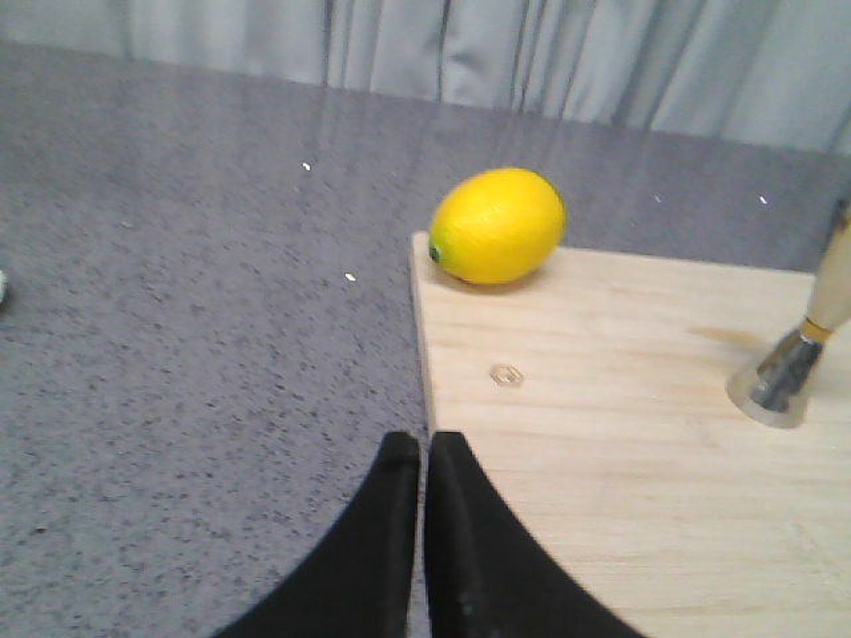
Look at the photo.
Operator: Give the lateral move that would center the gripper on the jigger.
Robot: 17.9 cm to the right
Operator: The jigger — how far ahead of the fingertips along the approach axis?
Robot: About 20.1 cm
